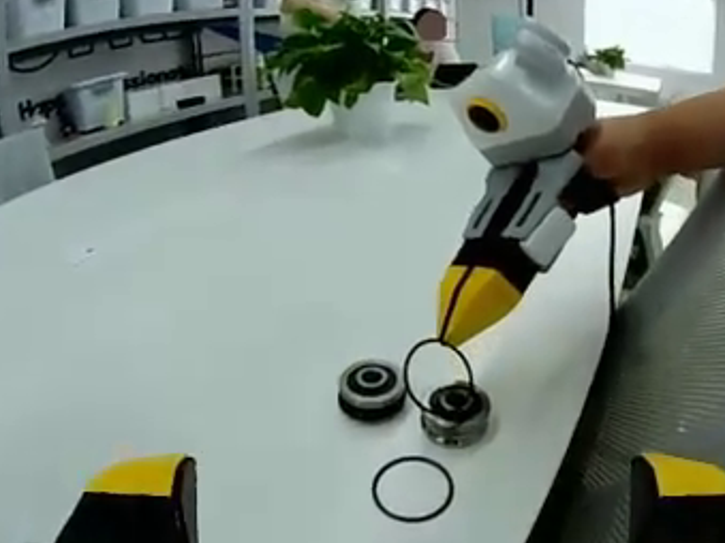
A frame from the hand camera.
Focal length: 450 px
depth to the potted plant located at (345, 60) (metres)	0.87
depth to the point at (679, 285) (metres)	0.30
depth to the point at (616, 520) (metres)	0.18
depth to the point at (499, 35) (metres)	1.97
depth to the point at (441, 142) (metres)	0.93
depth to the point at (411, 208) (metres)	0.59
